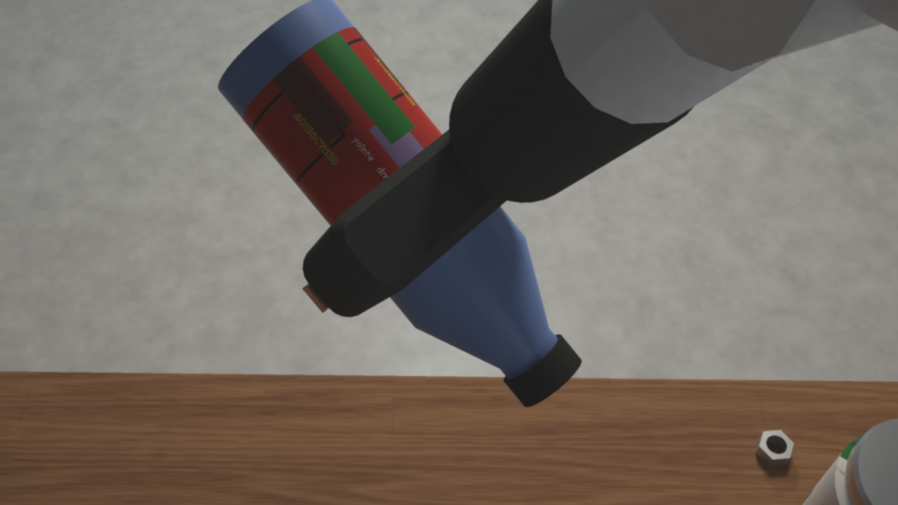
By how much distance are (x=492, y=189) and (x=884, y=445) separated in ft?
1.05

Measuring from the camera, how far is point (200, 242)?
70.29 inches

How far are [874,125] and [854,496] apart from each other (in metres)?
1.73

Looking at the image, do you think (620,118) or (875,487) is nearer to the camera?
(620,118)

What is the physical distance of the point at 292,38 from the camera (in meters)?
0.34

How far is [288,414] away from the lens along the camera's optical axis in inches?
23.72

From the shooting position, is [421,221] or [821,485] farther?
[821,485]

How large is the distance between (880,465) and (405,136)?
0.30 meters

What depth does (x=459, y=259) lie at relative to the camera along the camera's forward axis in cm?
34.1

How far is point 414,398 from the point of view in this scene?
0.61 meters

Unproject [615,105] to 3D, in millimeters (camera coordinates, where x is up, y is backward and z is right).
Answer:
(31, -193, 35)

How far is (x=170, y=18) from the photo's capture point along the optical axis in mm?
2199

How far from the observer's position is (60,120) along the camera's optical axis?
1.99 metres

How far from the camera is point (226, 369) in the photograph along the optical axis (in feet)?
5.29

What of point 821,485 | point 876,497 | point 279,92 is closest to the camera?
point 279,92

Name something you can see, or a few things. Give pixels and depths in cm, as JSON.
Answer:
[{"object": "bottle", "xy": [358, 144], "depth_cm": 33.8}]

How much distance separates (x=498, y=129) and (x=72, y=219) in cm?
176.1

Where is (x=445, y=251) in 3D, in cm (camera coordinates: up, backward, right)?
(0.0, -25.9, -0.1)
